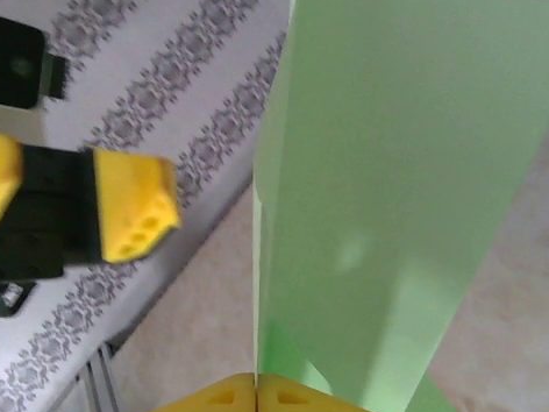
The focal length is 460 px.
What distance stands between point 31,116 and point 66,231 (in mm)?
61

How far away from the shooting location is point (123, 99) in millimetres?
708

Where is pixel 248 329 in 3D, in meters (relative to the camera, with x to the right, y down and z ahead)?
(-0.031, 0.147, 0.537)

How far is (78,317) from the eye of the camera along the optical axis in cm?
74.2

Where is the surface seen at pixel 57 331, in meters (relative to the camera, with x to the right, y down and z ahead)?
(-0.359, 0.207, 0.730)

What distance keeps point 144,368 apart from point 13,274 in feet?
1.578

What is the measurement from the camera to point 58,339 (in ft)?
2.406

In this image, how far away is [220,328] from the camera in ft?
1.890

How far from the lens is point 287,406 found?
75mm

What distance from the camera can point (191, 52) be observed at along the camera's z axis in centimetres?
74.3

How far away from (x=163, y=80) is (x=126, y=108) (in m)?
0.075

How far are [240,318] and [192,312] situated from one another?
110 millimetres

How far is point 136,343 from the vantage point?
69.6 cm

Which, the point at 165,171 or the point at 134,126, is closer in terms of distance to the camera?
the point at 165,171

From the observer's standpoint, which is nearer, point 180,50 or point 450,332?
point 450,332

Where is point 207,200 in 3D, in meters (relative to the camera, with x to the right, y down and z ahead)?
(-0.119, -0.009, 0.809)

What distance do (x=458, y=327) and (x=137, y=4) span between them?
0.624m

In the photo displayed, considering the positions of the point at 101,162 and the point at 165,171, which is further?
the point at 101,162

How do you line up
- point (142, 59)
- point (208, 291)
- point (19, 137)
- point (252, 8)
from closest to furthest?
point (19, 137)
point (208, 291)
point (142, 59)
point (252, 8)

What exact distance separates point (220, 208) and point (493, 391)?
57.6 centimetres

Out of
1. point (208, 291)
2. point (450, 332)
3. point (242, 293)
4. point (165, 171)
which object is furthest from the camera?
point (208, 291)

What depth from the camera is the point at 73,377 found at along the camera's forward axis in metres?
0.758

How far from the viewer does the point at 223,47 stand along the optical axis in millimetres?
766
